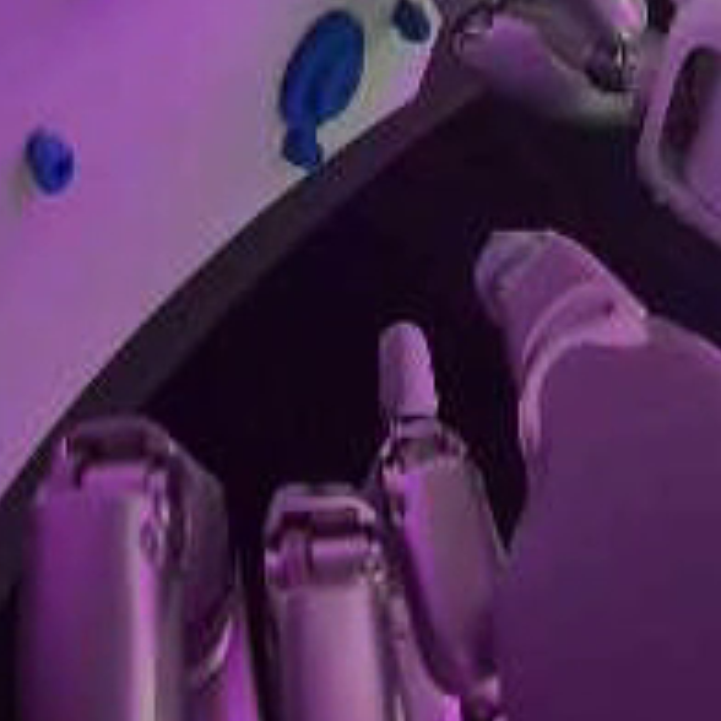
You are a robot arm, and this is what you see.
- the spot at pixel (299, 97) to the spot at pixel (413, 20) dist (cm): 11
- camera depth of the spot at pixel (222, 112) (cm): 25
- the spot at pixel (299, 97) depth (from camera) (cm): 28
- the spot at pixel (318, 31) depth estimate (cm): 26
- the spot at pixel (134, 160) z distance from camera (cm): 21
